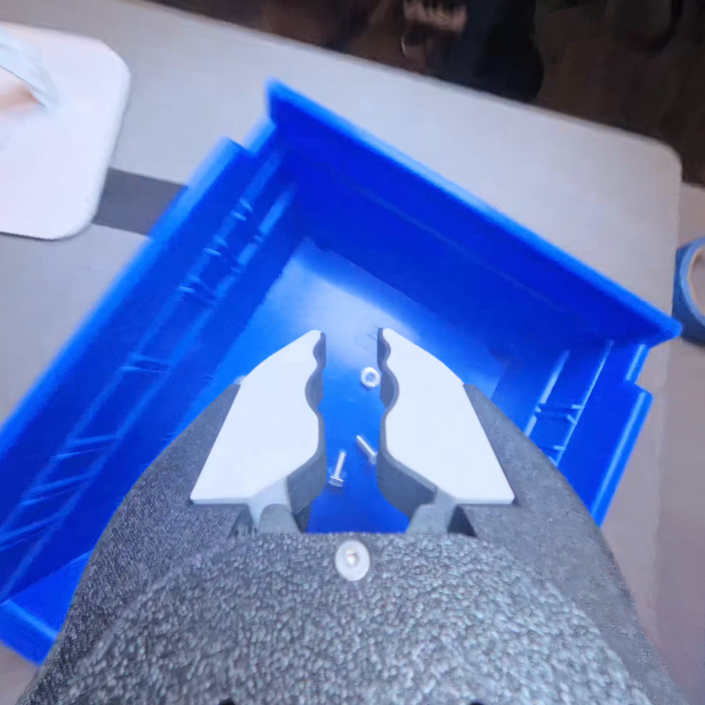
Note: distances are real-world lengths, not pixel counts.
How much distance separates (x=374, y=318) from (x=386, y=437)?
0.157m

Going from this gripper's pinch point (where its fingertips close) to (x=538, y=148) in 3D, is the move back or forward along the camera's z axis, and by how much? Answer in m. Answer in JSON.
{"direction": "forward", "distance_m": 0.110}

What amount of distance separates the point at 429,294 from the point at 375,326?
0.045m

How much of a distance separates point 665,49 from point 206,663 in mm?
2125

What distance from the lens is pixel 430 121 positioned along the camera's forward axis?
0.252m

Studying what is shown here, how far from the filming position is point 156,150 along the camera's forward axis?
0.770ft

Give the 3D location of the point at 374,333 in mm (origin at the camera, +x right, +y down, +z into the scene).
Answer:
(17, -14, 225)

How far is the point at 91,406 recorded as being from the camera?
0.443 ft

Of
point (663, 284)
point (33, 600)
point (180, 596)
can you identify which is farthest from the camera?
point (663, 284)

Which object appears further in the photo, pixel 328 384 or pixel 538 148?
pixel 538 148

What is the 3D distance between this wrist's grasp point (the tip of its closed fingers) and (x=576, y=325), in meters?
0.123

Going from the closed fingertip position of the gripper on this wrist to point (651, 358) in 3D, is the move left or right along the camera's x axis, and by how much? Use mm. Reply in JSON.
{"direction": "right", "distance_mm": 237}

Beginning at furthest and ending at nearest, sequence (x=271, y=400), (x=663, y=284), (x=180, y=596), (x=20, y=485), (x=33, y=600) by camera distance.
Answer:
(x=663, y=284) > (x=33, y=600) > (x=20, y=485) > (x=271, y=400) > (x=180, y=596)

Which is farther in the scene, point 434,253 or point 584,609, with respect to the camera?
point 434,253

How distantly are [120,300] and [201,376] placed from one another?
0.089 metres

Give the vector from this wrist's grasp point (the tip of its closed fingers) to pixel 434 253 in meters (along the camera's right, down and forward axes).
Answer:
(0.048, -0.050, 0.029)

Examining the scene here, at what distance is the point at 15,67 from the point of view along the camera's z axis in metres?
0.198

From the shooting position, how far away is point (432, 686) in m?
0.038

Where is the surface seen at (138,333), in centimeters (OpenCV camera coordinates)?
(-9.9, -0.9, 13.8)

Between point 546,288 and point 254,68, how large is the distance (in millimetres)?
290

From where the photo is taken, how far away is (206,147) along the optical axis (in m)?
0.237

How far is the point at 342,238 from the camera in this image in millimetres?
209

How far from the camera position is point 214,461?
0.070 meters

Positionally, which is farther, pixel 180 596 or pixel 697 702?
pixel 697 702

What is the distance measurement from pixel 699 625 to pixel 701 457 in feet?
0.433

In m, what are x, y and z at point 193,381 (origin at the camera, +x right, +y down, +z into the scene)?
(-0.105, 0.019, 0.195)

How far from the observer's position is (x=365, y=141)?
0.132 metres
